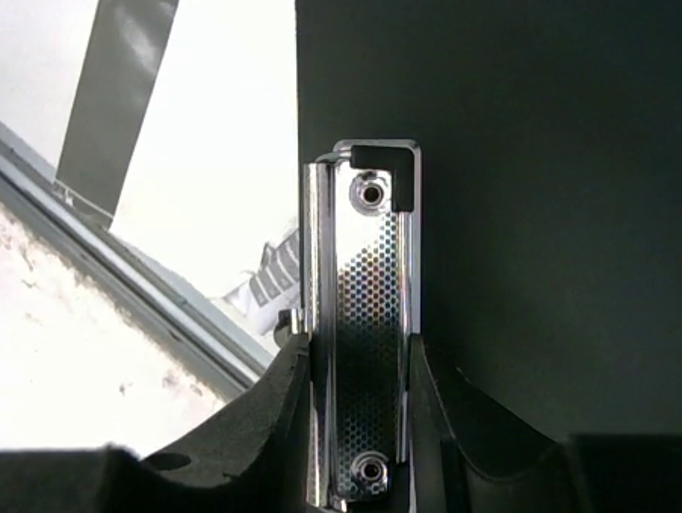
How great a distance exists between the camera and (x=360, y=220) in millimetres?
141

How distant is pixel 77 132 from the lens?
32.1cm

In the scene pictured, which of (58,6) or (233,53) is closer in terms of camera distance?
(233,53)

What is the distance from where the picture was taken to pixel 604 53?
0.475 ft

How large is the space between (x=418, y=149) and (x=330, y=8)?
43 millimetres

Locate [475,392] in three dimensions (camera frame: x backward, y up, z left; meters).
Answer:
(-0.101, -0.023, -0.023)

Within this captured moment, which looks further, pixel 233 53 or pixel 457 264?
pixel 233 53

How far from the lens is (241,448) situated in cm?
7.9

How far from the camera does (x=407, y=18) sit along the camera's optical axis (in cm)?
14.7

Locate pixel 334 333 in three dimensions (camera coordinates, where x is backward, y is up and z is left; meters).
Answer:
(-0.143, -0.018, 0.001)

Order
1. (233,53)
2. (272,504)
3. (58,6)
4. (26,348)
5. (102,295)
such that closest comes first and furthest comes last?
(272,504) < (233,53) < (58,6) < (102,295) < (26,348)

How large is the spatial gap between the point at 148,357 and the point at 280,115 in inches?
6.44

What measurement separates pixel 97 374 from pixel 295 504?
0.983 ft

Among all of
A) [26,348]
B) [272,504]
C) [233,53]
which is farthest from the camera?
[26,348]

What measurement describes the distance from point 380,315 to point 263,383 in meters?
0.042

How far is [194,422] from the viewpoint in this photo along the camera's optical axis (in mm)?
346

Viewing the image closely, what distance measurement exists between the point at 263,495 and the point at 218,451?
13 millimetres

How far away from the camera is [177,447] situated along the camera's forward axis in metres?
0.083

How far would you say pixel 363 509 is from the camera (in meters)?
0.146

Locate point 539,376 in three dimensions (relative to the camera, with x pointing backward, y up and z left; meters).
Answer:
(-0.155, -0.032, -0.052)

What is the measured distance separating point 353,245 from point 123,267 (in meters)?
0.237

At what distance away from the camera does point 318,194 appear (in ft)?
0.464
